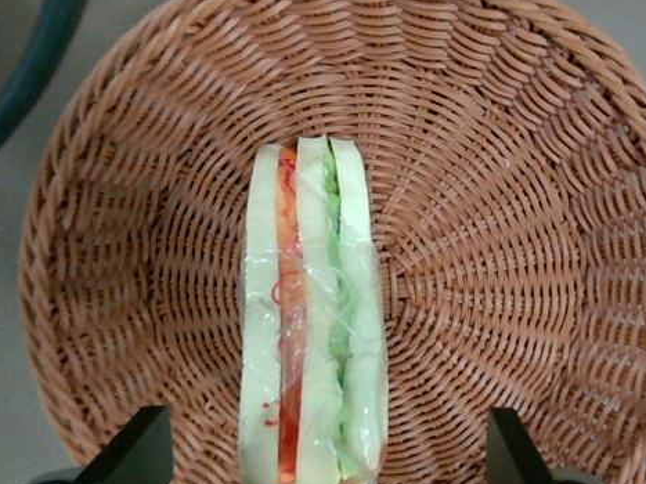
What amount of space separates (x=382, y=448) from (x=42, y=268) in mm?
162

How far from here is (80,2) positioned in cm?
27.8

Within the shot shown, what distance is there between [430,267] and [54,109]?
0.21 m

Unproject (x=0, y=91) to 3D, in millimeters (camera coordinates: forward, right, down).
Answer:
(289, -163, -77)

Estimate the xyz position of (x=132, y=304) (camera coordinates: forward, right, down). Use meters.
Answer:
(0.272, -0.093, 0.031)

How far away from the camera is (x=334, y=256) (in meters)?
0.21

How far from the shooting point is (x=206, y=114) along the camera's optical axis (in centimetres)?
25.9

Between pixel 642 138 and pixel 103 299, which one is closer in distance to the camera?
pixel 642 138

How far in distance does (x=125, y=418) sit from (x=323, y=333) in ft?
0.43

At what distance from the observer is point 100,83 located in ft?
0.74

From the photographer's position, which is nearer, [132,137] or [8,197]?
[132,137]

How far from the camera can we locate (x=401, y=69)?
0.25 metres

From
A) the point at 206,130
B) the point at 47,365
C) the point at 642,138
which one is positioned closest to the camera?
the point at 642,138

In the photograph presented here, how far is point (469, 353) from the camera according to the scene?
25.7cm

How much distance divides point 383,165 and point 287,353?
110 mm

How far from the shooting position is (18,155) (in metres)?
0.29

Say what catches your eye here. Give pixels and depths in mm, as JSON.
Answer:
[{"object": "sandwich", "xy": [311, 335], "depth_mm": 184}]

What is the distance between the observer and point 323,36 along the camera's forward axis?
0.791ft
